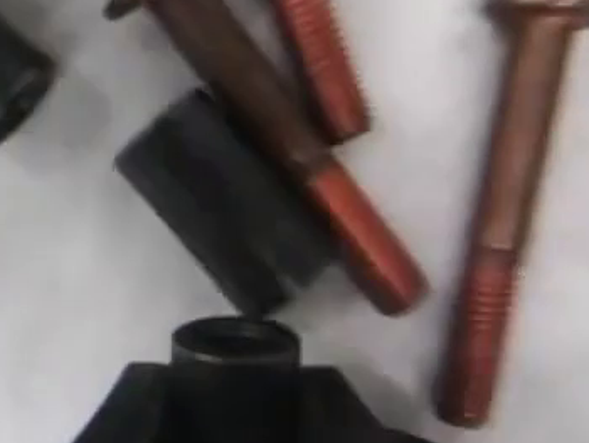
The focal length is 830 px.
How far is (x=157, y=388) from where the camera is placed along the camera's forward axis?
4.13 inches

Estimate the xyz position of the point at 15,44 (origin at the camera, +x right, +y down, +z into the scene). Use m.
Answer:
(-0.040, -0.025, 0.116)

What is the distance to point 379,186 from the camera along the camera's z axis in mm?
138

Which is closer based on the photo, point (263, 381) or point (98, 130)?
point (263, 381)

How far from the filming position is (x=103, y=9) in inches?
5.09

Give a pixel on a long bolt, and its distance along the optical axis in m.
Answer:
[248,88], 0.125 m

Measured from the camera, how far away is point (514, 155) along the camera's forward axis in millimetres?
132

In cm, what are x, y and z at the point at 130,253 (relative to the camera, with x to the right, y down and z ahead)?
(-2.7, 0.5, 13.4)

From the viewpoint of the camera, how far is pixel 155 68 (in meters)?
0.13

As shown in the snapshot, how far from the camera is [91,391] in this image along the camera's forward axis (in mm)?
134

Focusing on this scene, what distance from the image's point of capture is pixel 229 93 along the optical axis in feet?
0.41

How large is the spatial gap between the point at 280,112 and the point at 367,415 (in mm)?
48

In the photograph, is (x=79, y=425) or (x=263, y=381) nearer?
(x=263, y=381)

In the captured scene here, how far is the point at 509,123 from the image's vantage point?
0.13m

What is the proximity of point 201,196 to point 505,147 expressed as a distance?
0.05m

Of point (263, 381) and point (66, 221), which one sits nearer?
point (263, 381)

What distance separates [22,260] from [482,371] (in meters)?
0.08

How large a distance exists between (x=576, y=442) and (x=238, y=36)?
89 millimetres
